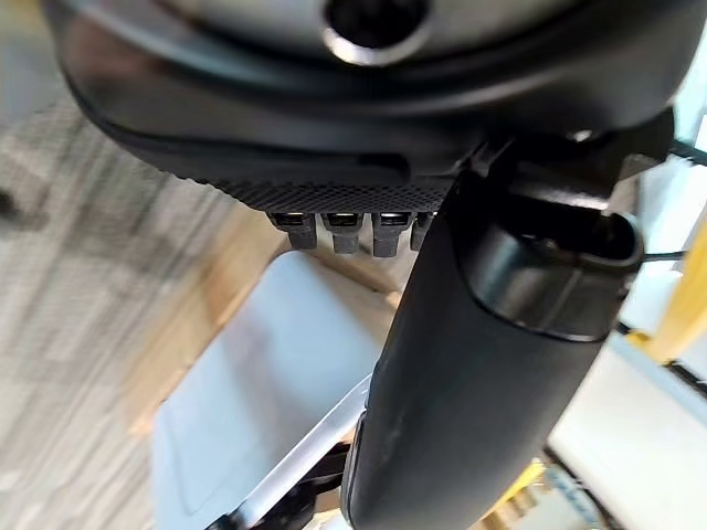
How far is the surface at (272, 289) from where the picture was taken? -> Roughly 55.3 cm
Is the surface at (565, 368) or is the surface at (287, 405) the farther one from the camera? -> The surface at (287, 405)
what depth is the surface at (551, 343) at -> Roughly 6.0 cm
